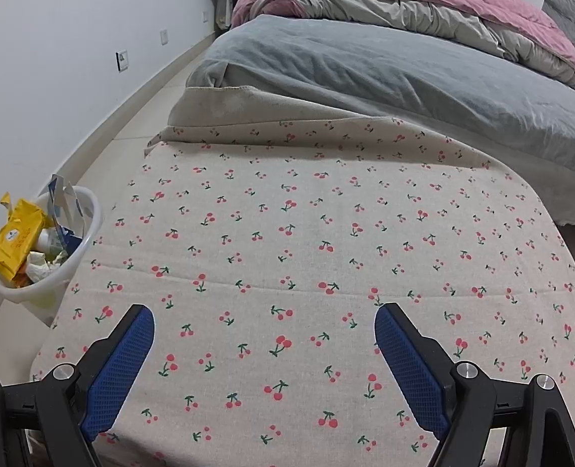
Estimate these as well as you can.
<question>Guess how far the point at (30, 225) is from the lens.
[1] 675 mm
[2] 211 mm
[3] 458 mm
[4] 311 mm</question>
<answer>4</answer>
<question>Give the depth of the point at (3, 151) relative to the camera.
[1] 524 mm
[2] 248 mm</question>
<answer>1</answer>
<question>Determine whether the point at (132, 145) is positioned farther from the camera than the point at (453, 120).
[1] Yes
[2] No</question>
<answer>1</answer>
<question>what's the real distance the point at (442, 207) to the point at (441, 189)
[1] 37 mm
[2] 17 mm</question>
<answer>1</answer>
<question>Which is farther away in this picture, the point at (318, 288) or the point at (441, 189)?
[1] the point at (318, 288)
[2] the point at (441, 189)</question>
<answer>2</answer>
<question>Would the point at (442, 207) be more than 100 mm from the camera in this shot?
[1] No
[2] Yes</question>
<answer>2</answer>
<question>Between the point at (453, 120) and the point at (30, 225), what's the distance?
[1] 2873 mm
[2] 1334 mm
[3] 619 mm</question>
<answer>3</answer>
